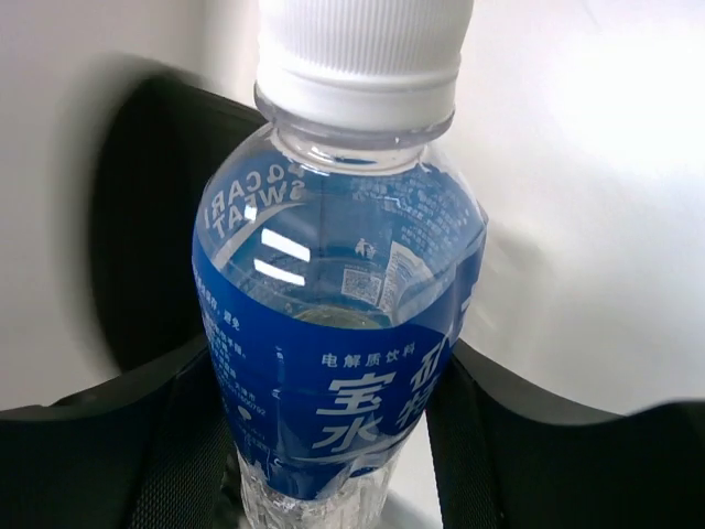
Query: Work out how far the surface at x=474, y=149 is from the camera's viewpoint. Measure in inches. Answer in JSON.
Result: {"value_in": 16.5}
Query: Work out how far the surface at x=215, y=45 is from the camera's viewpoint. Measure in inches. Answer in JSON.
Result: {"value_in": 26.6}
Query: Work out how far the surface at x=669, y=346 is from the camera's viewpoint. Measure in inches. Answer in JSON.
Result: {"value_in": 13.0}
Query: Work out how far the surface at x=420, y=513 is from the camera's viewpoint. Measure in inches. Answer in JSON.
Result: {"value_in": 2.9}
